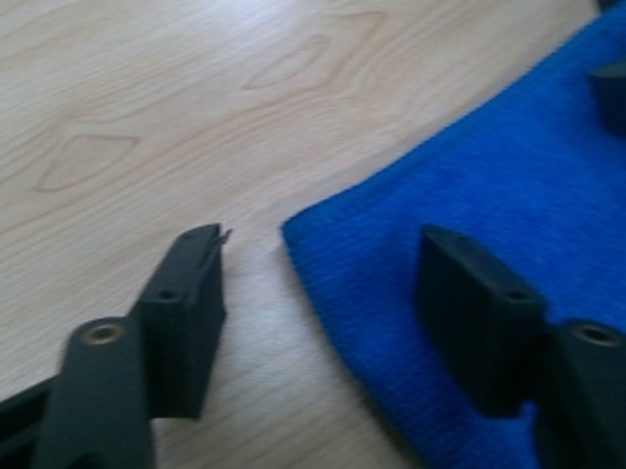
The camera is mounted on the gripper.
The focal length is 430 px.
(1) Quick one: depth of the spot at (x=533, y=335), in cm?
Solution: 7.1cm
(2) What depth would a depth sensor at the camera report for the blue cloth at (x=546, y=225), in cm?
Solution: 10.7cm
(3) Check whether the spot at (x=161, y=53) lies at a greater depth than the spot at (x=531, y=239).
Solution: Yes
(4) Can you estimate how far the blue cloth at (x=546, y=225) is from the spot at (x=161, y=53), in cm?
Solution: 12.5cm
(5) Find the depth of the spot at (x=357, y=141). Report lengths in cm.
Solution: 13.3cm
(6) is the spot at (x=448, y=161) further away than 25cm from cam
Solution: No
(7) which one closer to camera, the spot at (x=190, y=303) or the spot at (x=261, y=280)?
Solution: The spot at (x=190, y=303)
